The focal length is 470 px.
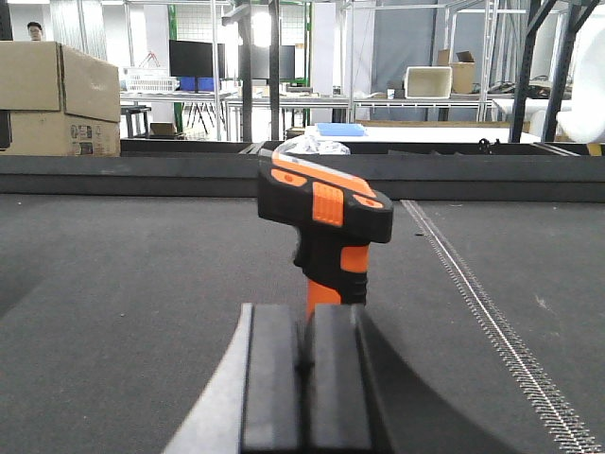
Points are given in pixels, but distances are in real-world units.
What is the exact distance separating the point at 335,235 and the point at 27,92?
2.822ft

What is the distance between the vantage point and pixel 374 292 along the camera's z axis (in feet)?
1.763

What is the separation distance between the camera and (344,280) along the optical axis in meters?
0.341

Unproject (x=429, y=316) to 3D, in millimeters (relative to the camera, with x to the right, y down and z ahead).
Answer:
(133, 106, 488)

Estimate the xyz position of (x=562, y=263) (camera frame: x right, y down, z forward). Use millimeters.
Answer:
(346, 65, 626)

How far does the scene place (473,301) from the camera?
1.710 feet

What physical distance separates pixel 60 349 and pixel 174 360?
0.108m

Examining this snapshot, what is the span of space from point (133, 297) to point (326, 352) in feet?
1.528

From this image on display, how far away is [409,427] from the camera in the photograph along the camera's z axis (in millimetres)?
75

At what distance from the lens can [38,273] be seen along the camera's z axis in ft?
1.915

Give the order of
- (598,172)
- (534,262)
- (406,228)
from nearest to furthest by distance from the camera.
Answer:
(534,262), (406,228), (598,172)

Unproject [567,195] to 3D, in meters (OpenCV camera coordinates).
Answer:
(0.518, -0.037, 0.918)

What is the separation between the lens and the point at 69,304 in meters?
0.508

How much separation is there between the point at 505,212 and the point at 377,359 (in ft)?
2.713

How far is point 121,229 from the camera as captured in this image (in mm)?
748

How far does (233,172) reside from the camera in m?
0.923

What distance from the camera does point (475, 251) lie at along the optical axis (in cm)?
66.5

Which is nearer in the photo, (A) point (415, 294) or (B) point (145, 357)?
(B) point (145, 357)

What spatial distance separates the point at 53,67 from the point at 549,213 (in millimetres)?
970

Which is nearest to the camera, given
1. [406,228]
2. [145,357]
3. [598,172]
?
[145,357]

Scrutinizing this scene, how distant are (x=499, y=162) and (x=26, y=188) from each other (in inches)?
36.99

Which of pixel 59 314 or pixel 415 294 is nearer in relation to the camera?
pixel 59 314

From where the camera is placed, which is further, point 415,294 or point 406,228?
point 406,228
